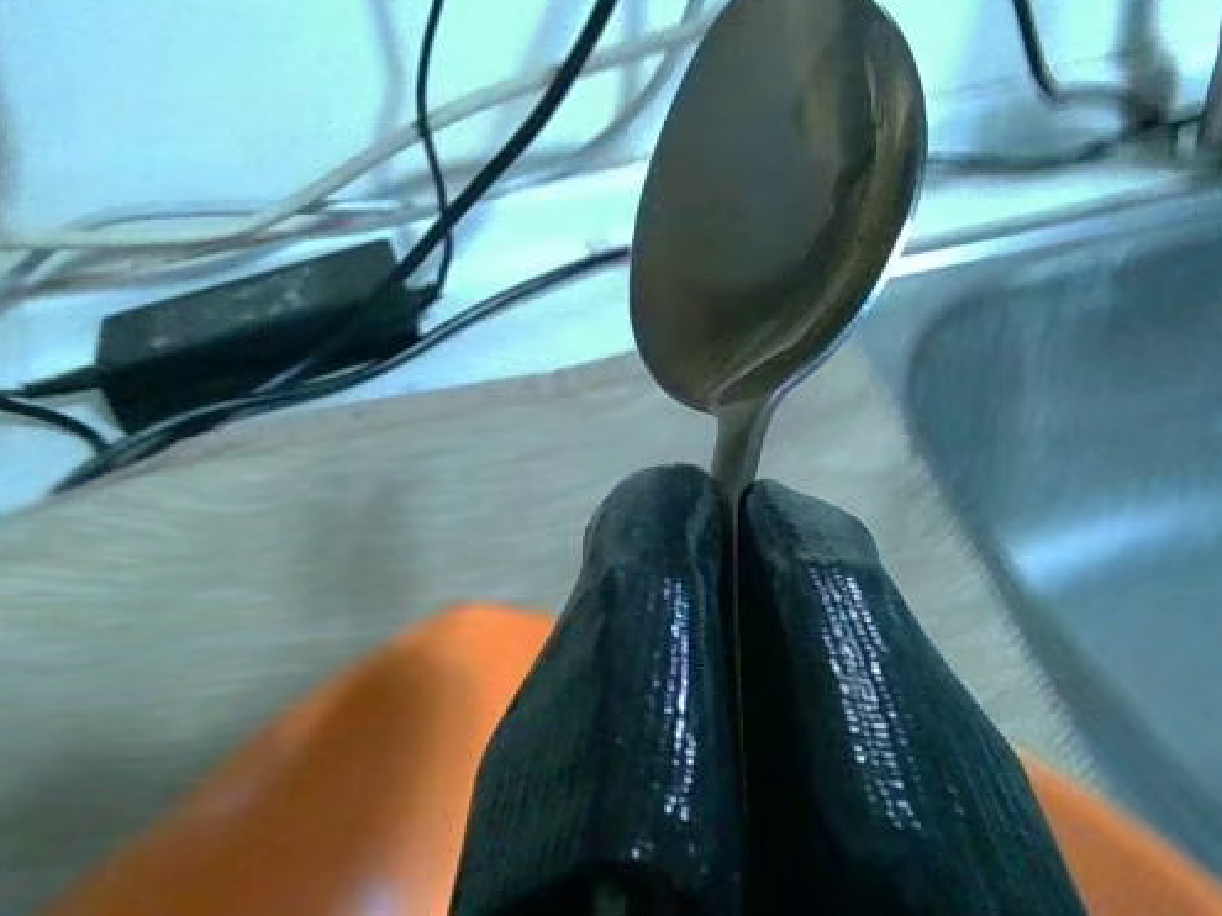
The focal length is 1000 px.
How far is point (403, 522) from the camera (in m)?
0.34
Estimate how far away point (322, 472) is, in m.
0.37
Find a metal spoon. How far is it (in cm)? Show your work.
Pixel: (781, 188)
Endpoints: (673, 396), (870, 1)
Span in pixels = √((870 - 673)² + (396 - 1)²) = 441 px
Physical span ≈ 5.3 cm
Depth = focal length × physical span / span in pixels = 1000 × 5.3 / 441 = 12.0 cm
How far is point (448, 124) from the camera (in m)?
0.43
